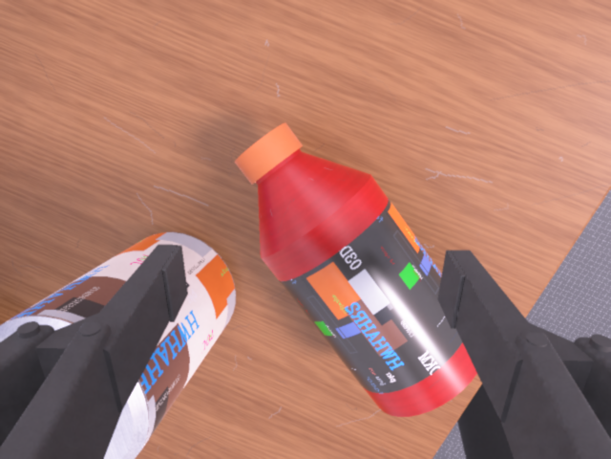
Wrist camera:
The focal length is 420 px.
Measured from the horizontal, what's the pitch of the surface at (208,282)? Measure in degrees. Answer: 90°
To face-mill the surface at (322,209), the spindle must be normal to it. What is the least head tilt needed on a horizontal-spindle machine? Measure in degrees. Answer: 49°
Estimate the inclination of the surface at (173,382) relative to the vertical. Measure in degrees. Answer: 0°
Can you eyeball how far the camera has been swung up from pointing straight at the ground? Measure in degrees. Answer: 20°
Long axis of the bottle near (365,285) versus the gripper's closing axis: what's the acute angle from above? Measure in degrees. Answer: 52°
